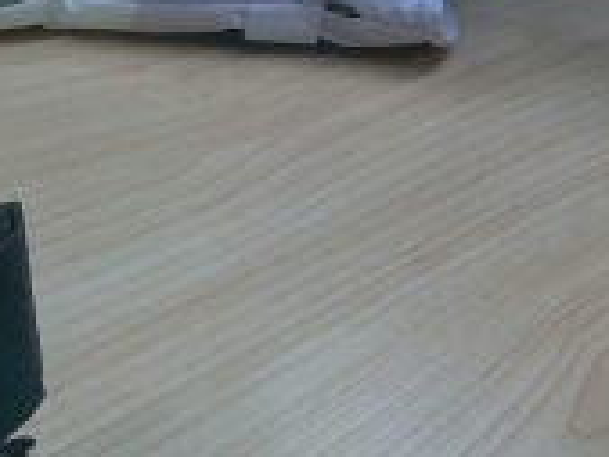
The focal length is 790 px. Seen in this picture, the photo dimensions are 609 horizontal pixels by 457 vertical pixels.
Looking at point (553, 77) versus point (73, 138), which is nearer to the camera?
point (73, 138)

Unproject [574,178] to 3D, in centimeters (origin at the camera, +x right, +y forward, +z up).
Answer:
(8.2, 23.3, 1.5)

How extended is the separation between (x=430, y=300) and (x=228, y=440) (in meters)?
0.061

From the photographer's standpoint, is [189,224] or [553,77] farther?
[553,77]

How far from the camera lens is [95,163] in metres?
0.231

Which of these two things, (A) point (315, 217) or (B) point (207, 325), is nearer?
(B) point (207, 325)

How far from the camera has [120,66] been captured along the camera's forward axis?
282 millimetres

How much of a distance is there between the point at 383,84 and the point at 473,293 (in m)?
0.110

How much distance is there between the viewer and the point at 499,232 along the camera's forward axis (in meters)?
0.211

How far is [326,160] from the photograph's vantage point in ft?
0.779

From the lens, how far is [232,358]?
17.3 cm

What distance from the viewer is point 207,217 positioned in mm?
213

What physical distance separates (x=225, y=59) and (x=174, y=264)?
0.116 metres

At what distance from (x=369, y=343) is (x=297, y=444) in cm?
3.2

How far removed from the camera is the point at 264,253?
7.91 inches

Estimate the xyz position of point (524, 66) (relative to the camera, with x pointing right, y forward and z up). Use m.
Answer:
(0.084, 0.293, 0.062)

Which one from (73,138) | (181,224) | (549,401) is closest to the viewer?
(549,401)

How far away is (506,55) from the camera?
0.985 ft

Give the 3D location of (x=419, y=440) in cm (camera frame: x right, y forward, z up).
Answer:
(2.3, 15.6, -4.2)

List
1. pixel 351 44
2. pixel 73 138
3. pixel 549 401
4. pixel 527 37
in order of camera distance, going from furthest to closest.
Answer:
pixel 527 37 → pixel 351 44 → pixel 73 138 → pixel 549 401

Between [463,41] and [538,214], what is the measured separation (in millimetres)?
115

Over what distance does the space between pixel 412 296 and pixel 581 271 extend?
46mm

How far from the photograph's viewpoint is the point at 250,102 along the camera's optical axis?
0.868 feet
